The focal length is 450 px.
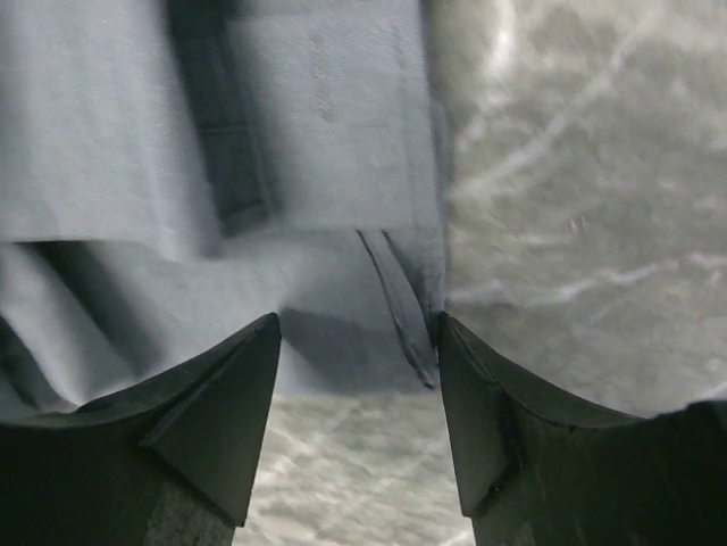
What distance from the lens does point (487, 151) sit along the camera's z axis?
129 millimetres

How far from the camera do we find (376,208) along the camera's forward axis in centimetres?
13.7

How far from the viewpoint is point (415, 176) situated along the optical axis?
132 mm

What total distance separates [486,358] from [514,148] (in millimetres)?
62

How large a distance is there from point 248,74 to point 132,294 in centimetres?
9.5

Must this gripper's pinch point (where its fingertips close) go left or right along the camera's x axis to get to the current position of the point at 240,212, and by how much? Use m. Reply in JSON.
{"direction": "left", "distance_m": 0.037}

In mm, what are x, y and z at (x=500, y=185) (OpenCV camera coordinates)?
(38, -25, 131)

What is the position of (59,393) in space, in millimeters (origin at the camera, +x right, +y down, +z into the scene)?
(-106, 41, 150)

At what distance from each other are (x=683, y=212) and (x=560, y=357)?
57 millimetres

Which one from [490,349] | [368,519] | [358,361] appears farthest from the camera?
[368,519]

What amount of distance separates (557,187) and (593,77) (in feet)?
0.10

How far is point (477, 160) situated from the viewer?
0.13m

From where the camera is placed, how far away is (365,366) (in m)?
0.16

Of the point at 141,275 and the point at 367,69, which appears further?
the point at 141,275

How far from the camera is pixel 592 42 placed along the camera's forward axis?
0.376 feet

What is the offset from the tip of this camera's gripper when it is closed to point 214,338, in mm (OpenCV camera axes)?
(-55, 7, 19)

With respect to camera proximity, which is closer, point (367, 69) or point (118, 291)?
point (367, 69)

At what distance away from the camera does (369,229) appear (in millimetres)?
142

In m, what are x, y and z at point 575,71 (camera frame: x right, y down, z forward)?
(0.054, -0.053, 0.118)

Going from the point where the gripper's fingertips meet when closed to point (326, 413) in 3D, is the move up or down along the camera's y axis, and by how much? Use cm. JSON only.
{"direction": "down", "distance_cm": 3.6}

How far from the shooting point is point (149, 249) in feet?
0.52

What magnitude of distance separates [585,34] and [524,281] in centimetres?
7.0

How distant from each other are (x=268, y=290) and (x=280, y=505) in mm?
104

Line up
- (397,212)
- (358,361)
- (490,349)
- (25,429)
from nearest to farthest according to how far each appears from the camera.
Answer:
(25,429)
(490,349)
(397,212)
(358,361)

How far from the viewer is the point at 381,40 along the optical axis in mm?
117

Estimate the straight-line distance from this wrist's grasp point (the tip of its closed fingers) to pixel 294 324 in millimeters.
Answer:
25

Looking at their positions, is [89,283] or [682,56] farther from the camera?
[89,283]
